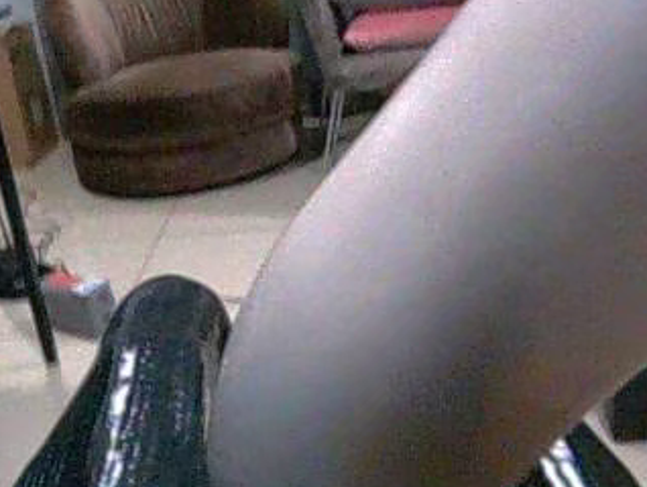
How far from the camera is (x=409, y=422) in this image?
58mm

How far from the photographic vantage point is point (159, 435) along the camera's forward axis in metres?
0.063

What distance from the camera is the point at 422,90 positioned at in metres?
0.062

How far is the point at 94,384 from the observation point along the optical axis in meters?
0.070

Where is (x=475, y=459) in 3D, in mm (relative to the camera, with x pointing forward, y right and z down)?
(59, 10, 15)

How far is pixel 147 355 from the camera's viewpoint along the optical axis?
0.072 metres

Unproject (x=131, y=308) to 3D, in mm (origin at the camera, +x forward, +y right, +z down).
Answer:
(84, -20, 7)

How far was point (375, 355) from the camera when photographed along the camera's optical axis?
5.8 cm

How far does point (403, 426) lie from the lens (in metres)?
0.058

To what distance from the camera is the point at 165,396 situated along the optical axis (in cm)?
6.7

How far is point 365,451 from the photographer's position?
59 mm

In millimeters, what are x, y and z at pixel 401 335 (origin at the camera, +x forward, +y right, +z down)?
(58, 5, 6)
